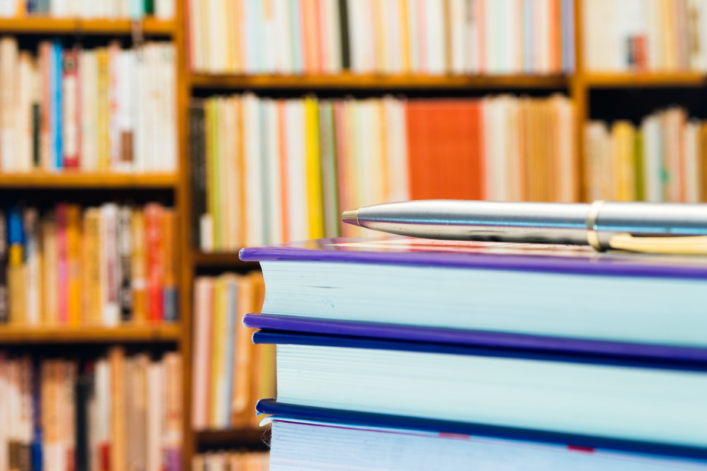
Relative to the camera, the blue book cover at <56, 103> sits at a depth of 125cm.
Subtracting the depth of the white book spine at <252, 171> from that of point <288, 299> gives -65cm.
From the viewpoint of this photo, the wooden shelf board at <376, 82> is 127cm away.
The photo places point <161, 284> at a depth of 126cm.
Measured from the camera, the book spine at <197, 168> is 124cm away.
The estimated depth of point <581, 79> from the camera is 127cm.
